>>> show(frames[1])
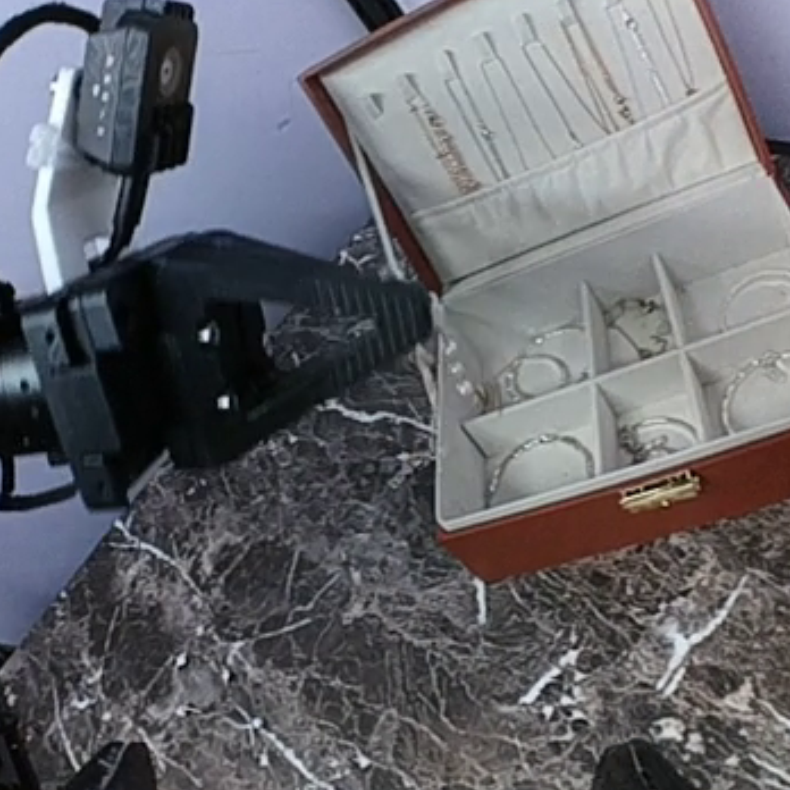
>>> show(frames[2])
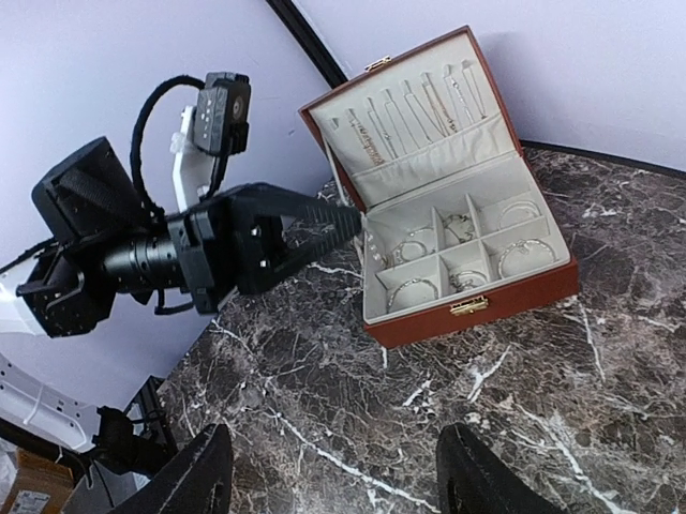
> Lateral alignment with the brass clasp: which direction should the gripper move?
right
